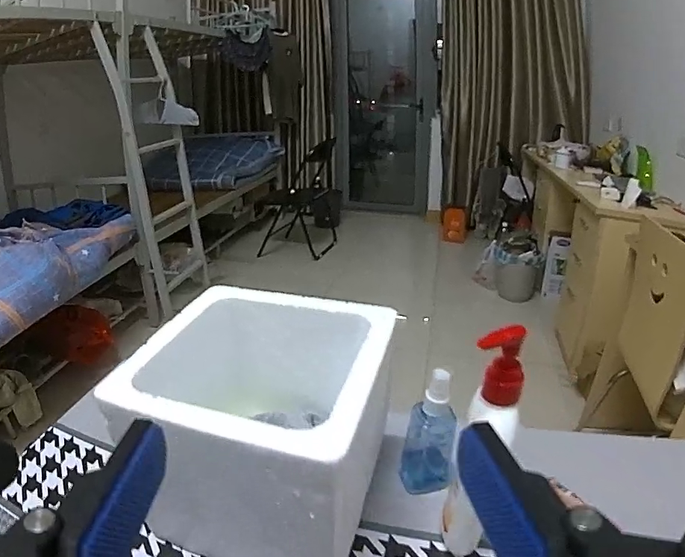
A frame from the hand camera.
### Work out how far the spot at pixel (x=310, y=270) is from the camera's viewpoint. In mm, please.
2782 mm

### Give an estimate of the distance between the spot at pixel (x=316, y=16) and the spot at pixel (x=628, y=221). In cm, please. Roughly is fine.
287 cm

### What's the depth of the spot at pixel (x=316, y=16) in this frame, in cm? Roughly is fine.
324 cm

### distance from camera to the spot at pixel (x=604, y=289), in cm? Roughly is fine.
156 cm

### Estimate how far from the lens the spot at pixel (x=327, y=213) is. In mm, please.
3375 mm

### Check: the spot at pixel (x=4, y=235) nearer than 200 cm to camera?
yes

